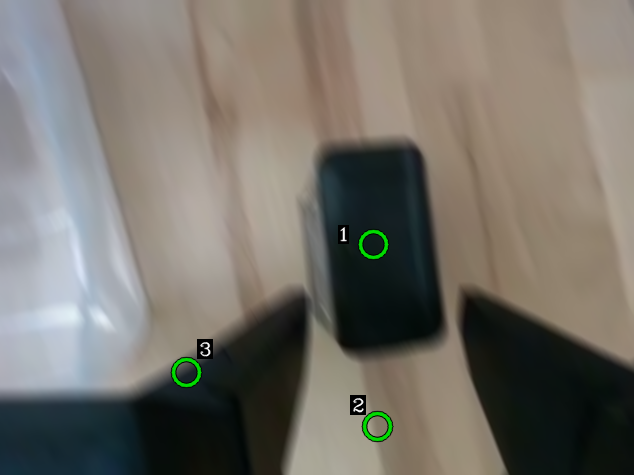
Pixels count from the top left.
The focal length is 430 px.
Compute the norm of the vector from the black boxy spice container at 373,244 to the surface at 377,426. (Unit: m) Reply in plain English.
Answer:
Roughly 0.11 metres in a straight line.
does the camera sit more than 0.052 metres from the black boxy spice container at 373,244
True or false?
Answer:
true
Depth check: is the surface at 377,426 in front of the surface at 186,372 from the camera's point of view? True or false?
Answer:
false
